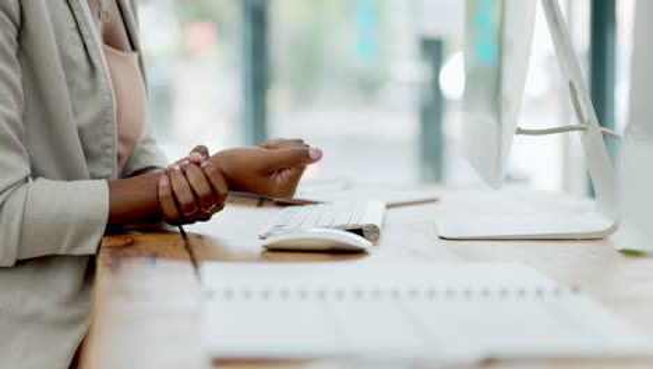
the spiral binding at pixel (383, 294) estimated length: 0.31 m
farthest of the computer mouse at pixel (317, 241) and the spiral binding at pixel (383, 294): the computer mouse
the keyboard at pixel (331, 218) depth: 1.41 m
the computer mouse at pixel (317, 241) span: 0.11 m
